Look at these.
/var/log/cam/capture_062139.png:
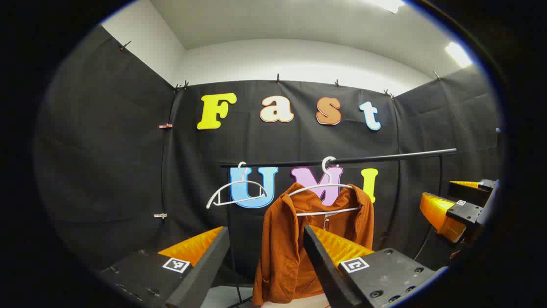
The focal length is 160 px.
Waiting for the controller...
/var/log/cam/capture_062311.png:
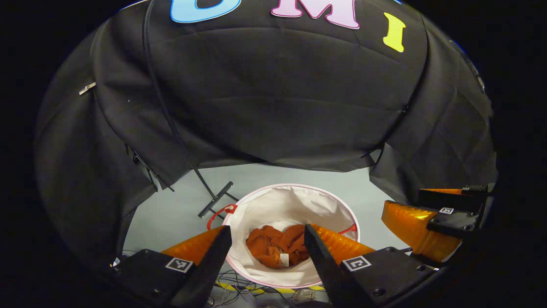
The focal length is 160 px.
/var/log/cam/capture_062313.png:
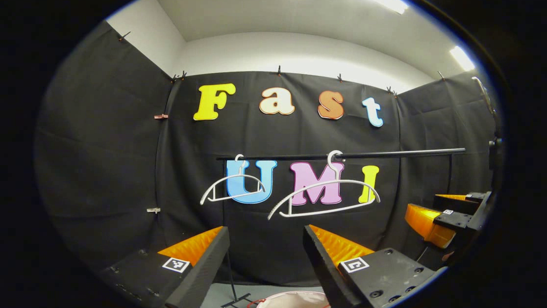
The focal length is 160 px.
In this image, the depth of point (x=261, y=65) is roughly 114.6 cm.
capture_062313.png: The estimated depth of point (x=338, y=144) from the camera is 98.5 cm.
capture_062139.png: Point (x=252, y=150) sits 102.0 cm from the camera.
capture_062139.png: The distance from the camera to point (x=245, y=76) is 121.7 cm.
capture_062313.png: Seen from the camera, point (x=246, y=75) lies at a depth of 105.4 cm.
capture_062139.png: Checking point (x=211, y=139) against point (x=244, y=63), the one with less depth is point (x=211, y=139).
